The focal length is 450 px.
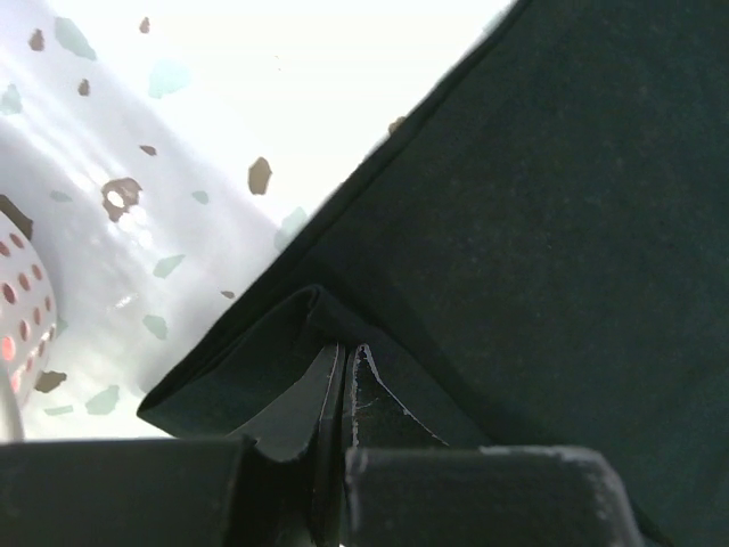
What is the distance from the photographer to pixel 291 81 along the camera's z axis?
158 mm

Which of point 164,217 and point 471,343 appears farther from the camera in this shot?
point 471,343

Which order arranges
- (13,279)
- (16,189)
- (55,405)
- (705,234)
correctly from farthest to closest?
(705,234) → (55,405) → (16,189) → (13,279)

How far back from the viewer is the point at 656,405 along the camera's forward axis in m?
0.242

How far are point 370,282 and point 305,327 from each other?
0.108ft

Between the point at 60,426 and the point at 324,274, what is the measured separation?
0.412 ft

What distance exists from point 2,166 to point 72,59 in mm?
44

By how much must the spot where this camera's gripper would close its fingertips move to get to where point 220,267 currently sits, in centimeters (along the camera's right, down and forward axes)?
(-5.1, -2.8, 2.6)

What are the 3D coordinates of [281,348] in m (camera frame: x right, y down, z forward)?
(-0.037, 0.029, 0.183)

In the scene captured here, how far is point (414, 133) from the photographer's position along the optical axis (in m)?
0.172

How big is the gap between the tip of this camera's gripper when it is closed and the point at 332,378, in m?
0.041

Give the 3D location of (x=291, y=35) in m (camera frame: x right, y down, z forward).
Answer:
(-0.028, -0.084, 0.153)

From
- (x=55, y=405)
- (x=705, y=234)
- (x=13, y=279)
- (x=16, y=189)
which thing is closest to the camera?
(x=13, y=279)

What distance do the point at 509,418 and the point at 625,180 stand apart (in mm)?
126

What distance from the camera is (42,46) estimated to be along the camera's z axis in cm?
14.1

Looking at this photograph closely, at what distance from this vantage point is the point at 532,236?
0.642 ft

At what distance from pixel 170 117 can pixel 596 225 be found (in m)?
0.181

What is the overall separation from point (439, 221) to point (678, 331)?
148 millimetres

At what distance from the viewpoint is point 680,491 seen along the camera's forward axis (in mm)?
269

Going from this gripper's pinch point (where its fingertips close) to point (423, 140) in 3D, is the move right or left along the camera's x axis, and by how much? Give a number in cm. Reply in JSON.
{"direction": "right", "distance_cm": 2.8}

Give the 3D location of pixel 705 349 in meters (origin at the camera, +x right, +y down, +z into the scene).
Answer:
(0.180, 0.039, 0.237)

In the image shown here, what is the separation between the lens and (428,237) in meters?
0.186

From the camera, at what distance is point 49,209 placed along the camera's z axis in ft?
0.510

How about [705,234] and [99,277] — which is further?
[705,234]

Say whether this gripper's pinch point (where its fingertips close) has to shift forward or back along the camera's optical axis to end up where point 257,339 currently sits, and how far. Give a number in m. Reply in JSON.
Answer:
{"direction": "forward", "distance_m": 0.031}

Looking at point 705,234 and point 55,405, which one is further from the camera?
point 705,234

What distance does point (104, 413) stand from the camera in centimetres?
18.3
